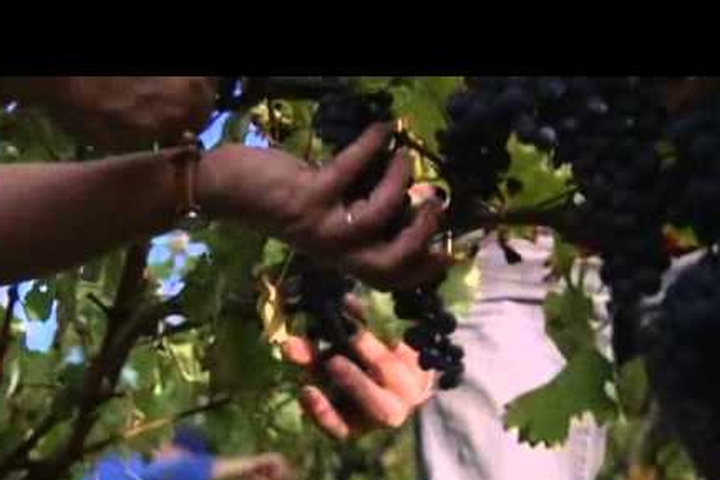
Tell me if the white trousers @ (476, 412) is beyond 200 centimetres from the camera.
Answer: yes
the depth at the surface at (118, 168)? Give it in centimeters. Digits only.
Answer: 217
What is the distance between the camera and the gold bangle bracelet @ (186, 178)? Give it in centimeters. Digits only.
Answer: 217
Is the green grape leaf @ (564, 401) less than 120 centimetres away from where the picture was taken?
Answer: no
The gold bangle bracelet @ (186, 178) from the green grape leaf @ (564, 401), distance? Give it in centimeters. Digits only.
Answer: 47
